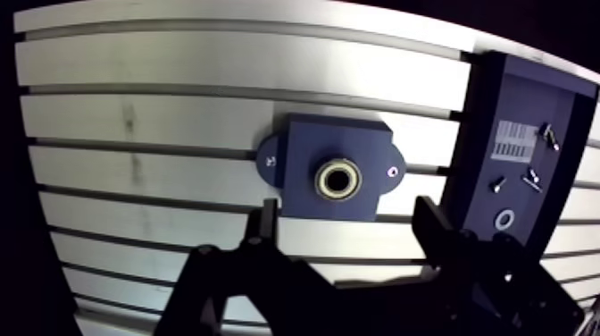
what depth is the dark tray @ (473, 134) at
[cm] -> about 25.1 centimetres
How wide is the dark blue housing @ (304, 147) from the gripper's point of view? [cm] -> about 7.9 centimetres
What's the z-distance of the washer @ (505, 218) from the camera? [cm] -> about 28.9 centimetres
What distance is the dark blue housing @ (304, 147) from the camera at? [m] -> about 0.239 metres
